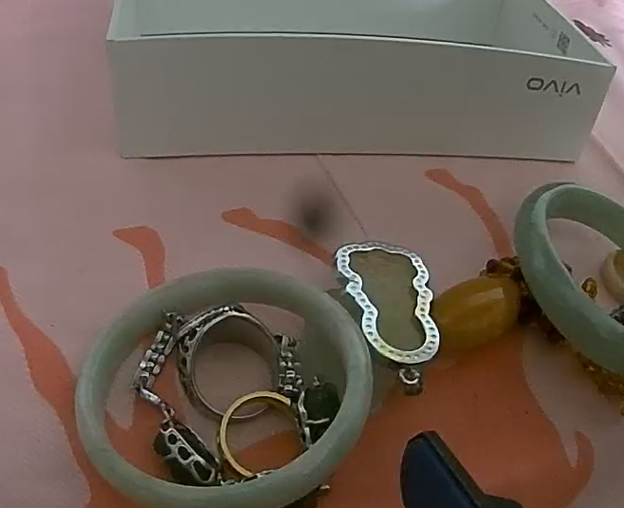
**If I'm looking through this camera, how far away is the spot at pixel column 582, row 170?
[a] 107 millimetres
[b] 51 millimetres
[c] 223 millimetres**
c

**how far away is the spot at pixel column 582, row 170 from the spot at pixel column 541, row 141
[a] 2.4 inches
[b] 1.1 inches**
b

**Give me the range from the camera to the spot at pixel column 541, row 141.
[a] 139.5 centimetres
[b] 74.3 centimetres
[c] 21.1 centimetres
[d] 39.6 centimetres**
c

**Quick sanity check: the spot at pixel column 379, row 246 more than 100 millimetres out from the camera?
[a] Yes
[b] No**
a

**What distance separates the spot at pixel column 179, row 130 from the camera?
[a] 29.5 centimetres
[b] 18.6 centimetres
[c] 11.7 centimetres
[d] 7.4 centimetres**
b

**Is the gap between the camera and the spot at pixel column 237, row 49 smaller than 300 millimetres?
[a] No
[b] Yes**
b

